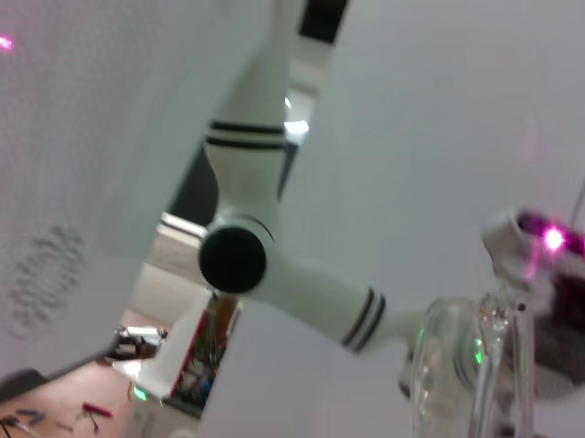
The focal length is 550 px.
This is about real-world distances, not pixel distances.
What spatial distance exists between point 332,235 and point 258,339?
17.4 centimetres

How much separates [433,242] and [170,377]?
133.4cm

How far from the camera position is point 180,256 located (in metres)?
3.574

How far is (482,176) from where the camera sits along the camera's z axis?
2.263 feet

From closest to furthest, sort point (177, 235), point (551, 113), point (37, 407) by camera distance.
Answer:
1. point (551, 113)
2. point (37, 407)
3. point (177, 235)

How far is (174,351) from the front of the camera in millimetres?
1816

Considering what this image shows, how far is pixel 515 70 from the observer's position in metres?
0.687

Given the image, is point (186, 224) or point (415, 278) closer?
point (415, 278)

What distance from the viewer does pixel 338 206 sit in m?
0.722

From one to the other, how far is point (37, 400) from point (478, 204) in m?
1.765

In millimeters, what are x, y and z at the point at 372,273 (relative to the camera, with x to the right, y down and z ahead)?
(95, 68, 710)

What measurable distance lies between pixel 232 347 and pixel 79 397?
1499mm

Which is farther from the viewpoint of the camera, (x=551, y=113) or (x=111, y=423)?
(x=111, y=423)

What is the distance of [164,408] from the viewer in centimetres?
179.6

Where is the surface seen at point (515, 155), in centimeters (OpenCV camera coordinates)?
(26.6, -8.0, 68.3)

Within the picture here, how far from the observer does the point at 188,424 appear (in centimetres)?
177.6

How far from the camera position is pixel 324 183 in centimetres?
72.8

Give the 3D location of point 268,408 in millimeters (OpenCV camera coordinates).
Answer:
(-40, 250, 739)

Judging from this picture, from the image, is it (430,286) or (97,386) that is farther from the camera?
(97,386)

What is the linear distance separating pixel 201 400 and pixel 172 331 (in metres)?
0.242

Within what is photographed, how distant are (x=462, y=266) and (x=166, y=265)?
3.069 m

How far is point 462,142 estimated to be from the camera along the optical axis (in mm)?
696

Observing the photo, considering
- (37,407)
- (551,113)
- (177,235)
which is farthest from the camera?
(177,235)
